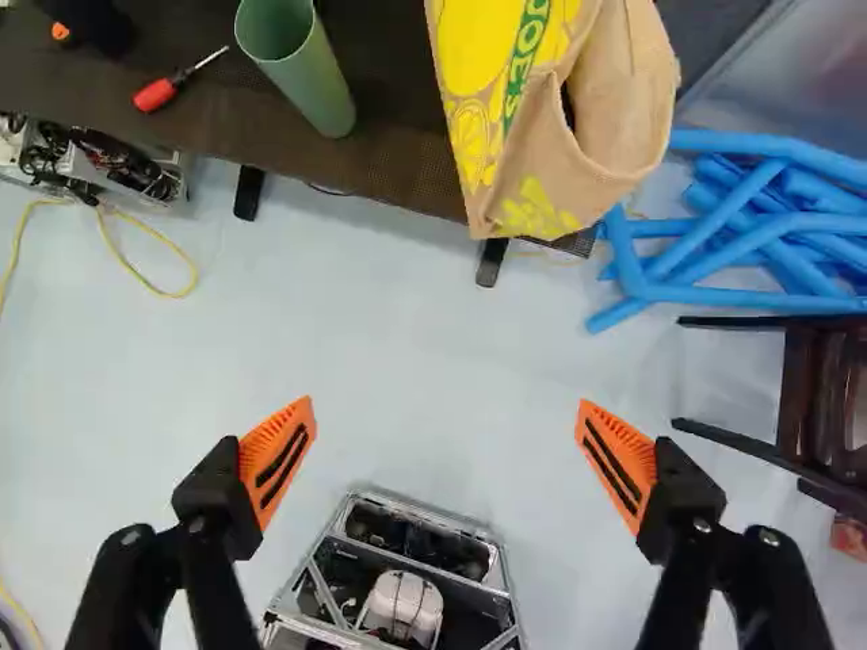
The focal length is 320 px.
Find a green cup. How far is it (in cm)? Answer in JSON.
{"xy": [297, 61], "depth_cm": 33.9}
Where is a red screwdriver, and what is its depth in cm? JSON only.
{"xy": [157, 95], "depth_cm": 48.4}
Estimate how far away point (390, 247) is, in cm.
114.9
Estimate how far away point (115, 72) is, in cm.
50.6
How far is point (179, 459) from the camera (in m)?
1.183
